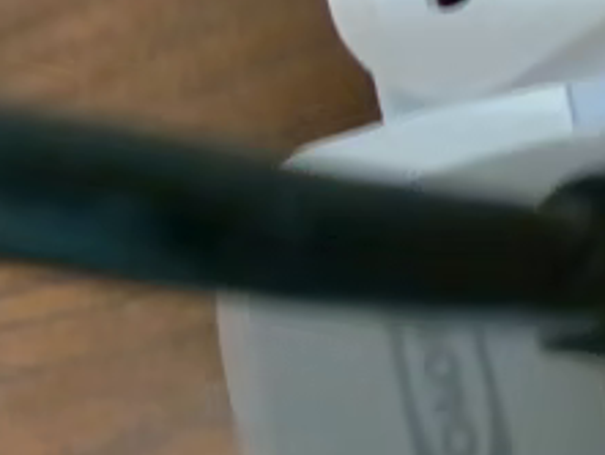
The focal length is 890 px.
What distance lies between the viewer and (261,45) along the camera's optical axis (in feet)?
0.50

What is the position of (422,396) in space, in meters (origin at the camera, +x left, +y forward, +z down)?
(-0.011, 0.078, 0.015)

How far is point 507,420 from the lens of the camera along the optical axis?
0.246 feet

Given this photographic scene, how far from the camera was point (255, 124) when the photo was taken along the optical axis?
152mm

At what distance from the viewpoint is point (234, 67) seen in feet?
0.50

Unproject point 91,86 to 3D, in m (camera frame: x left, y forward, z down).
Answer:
(0.037, 0.163, -0.025)

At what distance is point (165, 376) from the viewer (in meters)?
0.15

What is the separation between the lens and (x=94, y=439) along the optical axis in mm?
160

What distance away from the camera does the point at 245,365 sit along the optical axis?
8.7 cm

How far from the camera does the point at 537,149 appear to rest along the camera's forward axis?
0.248 ft

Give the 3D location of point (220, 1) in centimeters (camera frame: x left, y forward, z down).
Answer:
(1.4, 15.5, -3.9)

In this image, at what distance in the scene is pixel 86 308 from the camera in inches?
6.36
